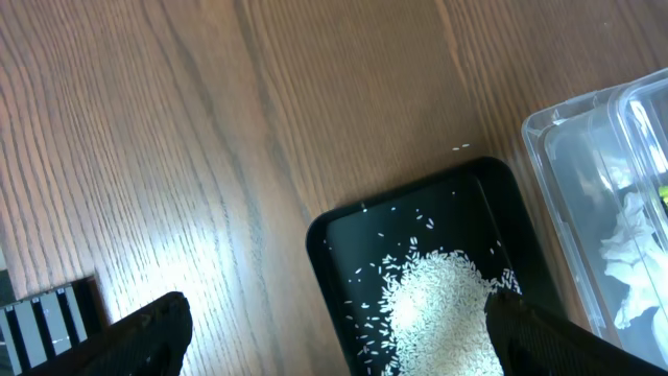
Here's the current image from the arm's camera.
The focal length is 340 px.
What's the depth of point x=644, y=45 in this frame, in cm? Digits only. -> 34.9
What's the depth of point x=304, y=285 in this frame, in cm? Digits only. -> 31.0
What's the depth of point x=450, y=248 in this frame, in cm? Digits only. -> 31.8
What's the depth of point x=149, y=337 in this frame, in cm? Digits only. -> 7.5
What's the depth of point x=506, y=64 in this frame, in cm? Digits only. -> 33.8
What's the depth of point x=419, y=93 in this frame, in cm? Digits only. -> 33.0
